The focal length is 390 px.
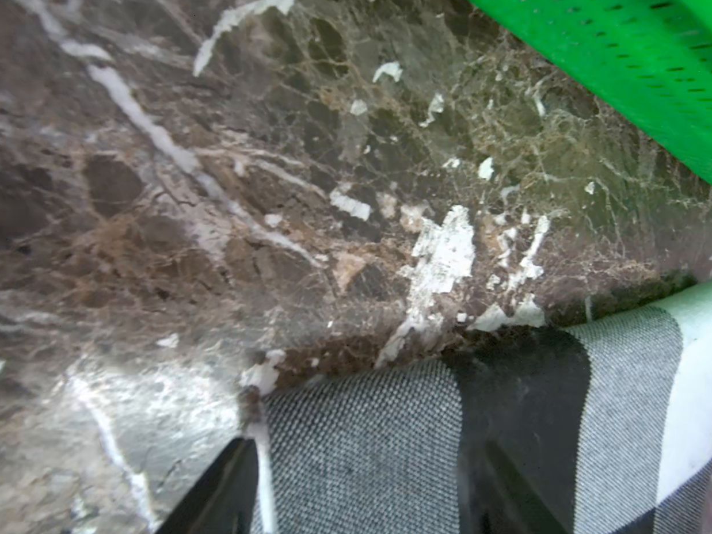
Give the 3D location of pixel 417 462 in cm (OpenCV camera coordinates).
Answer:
(2.4, 7.2, 15.8)

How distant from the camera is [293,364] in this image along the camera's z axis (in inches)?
6.09

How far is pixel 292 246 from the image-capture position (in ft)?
0.477

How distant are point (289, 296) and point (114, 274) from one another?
0.057 m

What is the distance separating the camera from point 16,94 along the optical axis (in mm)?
106

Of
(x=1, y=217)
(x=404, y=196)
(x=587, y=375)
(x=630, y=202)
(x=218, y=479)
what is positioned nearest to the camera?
(x=218, y=479)

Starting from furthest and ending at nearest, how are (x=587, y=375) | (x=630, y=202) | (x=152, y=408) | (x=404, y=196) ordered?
1. (x=630, y=202)
2. (x=587, y=375)
3. (x=404, y=196)
4. (x=152, y=408)

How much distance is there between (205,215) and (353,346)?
0.076 m

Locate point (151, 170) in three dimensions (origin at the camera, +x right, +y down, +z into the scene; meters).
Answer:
(-0.065, -0.029, 0.123)

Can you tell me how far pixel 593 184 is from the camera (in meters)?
0.204

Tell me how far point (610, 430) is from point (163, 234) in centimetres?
23.0

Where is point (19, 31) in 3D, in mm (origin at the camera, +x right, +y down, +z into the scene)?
(-93, -61, 104)

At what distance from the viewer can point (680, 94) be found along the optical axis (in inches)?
5.49

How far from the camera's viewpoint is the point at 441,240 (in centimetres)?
17.1

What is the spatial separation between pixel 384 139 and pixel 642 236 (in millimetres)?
181

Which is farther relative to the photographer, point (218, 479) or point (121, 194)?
point (121, 194)

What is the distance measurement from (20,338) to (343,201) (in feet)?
0.358

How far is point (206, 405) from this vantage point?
144mm

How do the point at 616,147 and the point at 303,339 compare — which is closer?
the point at 303,339

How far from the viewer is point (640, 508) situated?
0.773 ft

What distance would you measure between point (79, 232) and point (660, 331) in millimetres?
271

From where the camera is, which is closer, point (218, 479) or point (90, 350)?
point (218, 479)

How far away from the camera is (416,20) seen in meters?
0.148
